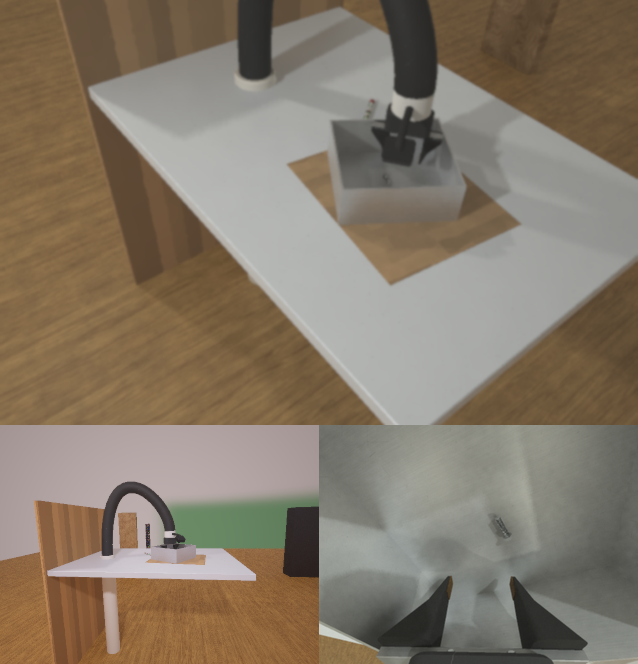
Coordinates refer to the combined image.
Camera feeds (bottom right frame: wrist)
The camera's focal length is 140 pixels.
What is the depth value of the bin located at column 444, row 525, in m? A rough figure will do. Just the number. 0.12
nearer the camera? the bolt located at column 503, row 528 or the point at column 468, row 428 point at column 468, row 428
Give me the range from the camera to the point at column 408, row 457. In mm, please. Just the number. 92
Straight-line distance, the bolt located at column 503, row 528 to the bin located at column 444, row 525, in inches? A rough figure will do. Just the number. 2
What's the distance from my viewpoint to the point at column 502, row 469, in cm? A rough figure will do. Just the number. 9
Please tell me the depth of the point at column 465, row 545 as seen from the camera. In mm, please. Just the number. 133
